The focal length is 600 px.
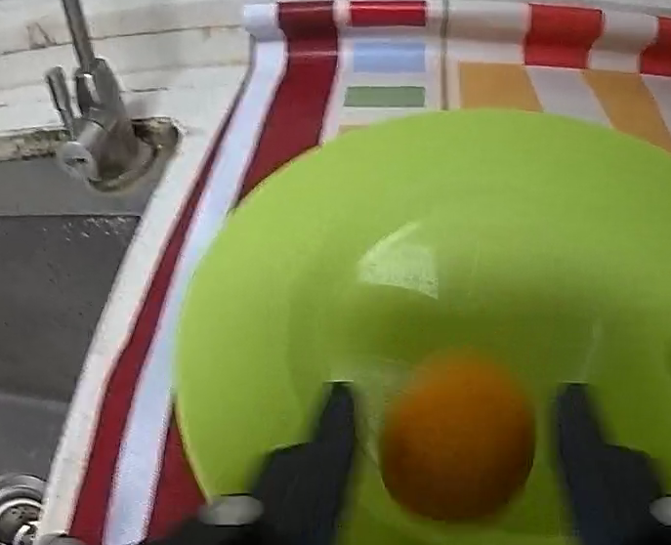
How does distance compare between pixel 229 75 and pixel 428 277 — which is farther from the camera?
pixel 229 75

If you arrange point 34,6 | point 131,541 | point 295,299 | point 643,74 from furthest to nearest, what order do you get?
1. point 34,6
2. point 643,74
3. point 295,299
4. point 131,541

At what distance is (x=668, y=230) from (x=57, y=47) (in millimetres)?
364

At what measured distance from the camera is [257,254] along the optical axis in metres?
0.204

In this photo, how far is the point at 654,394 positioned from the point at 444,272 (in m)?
0.083

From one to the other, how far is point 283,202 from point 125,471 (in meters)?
0.109

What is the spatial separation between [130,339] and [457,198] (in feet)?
0.441

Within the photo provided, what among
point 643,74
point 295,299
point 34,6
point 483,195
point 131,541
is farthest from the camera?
point 34,6

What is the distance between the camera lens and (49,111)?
0.337m

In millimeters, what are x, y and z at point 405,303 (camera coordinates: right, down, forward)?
(23, 10, 199)

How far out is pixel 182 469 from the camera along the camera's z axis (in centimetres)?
17.1

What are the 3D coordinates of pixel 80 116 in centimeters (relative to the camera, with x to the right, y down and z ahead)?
(-12.7, -7.3, 26.9)

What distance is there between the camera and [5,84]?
0.355 m

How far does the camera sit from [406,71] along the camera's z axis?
1.033ft

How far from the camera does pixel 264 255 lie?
0.670 feet

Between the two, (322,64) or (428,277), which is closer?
(428,277)

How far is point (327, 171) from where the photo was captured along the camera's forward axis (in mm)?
229

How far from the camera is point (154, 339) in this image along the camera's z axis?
0.685ft

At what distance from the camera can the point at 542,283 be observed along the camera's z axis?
0.200 meters

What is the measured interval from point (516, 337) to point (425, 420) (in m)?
0.096

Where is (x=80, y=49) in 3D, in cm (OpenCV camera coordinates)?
(-12.5, -10.2, 25.4)

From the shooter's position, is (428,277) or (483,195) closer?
(428,277)

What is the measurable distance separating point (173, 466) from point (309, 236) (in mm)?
91
